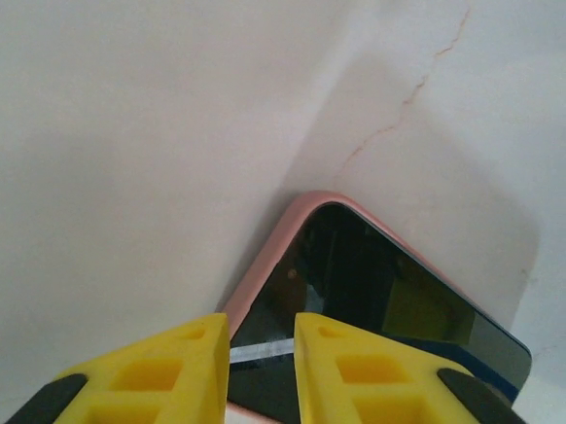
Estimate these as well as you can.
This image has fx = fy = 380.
Q1. Along the approach axis only, how far from the fingertips to the pink phone case at 303,205, in centimetres?
A1. 3.6 centimeters

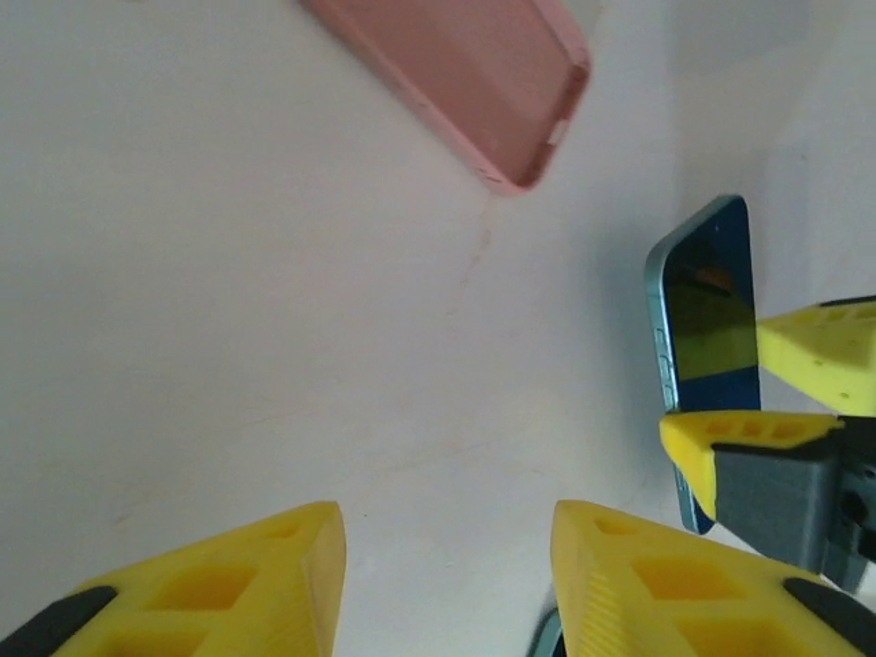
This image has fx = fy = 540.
Q2. Along the approach axis only, how far from the fingertips to the phone at 698,267, in centimetres?
A2. 13.3 centimeters

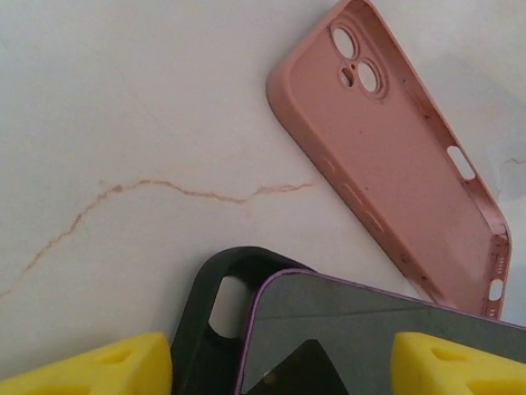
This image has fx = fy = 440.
Q3. Along the approach axis only, how far from the fingertips to the pink phone case at 378,142, in centimetres?
A3. 10.1 centimeters

